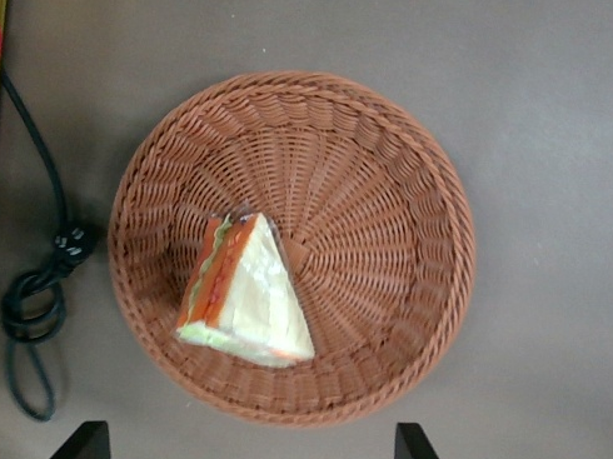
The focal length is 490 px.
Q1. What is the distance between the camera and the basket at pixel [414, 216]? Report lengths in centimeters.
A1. Maybe 40.5 cm.

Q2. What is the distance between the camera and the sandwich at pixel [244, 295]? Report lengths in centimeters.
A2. Maybe 34.5 cm.

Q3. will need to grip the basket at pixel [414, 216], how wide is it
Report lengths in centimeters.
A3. I'd say 28.9 cm.

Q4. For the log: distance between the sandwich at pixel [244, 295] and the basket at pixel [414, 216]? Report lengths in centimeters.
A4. Around 16.1 cm, point to point.

